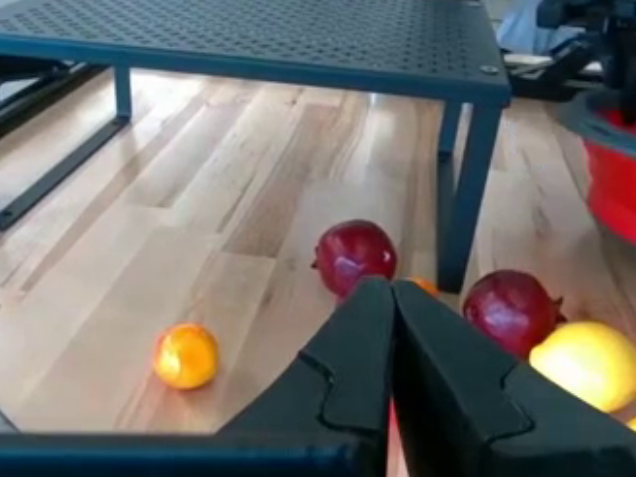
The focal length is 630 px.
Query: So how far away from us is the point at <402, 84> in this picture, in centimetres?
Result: 32.8 centimetres
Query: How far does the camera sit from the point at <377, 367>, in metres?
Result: 0.074 metres
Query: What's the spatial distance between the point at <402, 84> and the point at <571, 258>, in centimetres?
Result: 19.5 centimetres
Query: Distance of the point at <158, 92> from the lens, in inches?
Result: 26.6 inches
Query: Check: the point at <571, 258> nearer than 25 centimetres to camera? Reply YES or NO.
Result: NO
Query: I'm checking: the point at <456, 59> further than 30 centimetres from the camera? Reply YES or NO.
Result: YES
